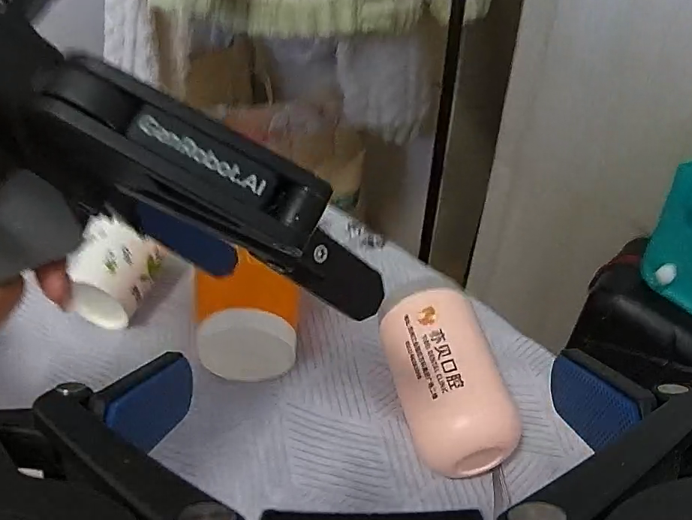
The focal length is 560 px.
### If you number the objects in this photo along a horizontal line so that the pink cup located at (x=452, y=379) gets a larger number than the orange cup located at (x=248, y=319), do you start counting from the right or left?
left

### After the wrist spins the camera half a turn around its viewing axis, where would the orange cup located at (x=248, y=319) be relative to the pink cup located at (x=452, y=379): left or right?
right

